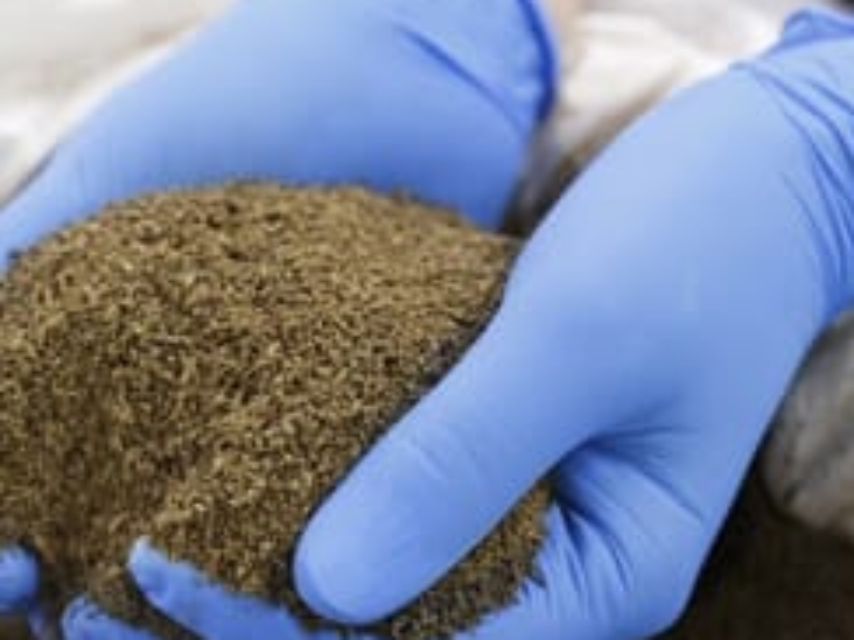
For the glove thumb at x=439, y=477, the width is 2.8 cm.
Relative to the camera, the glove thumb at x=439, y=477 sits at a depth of 55.9 cm.
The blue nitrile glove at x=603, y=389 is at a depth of 58.4 cm.
